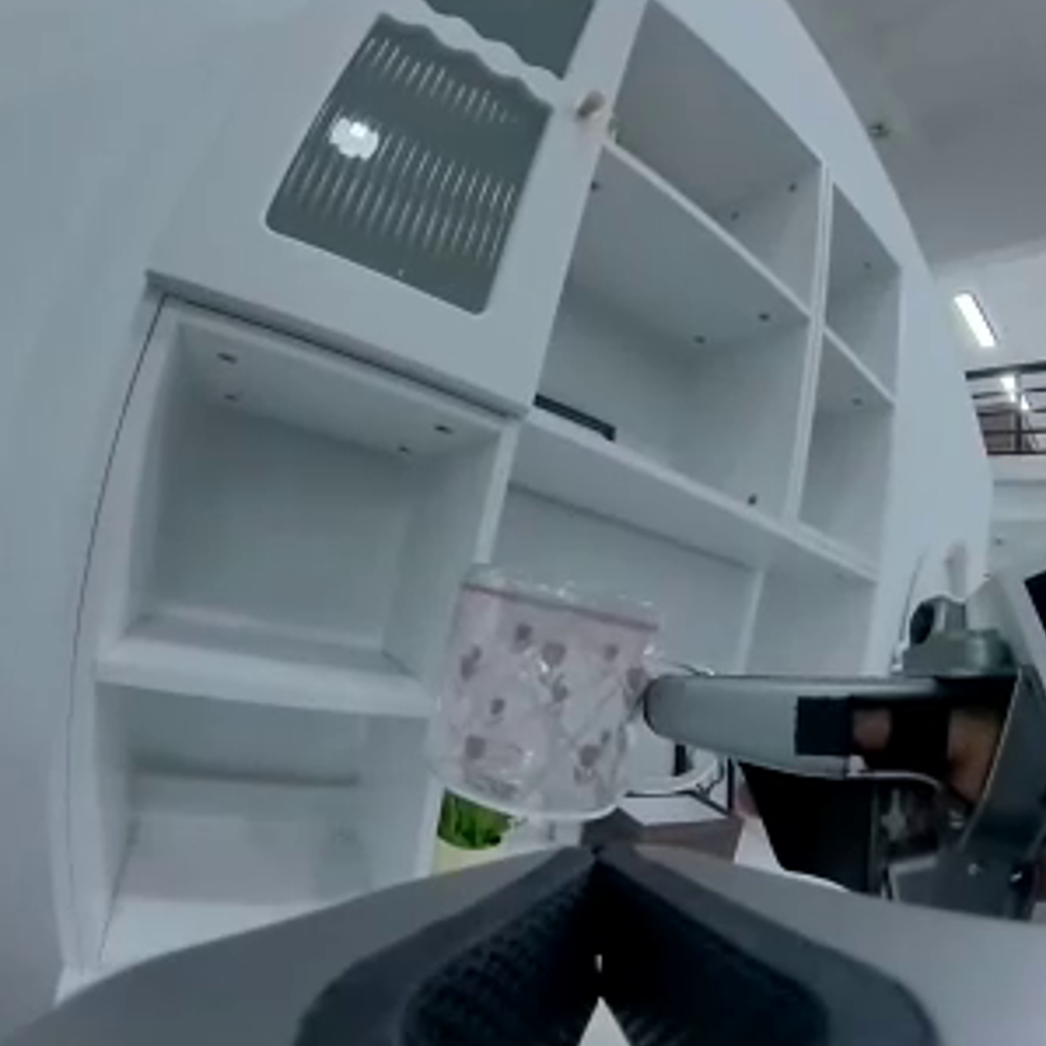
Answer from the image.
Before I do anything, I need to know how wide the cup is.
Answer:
About 0.071 m
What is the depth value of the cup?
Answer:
About 0.186 m
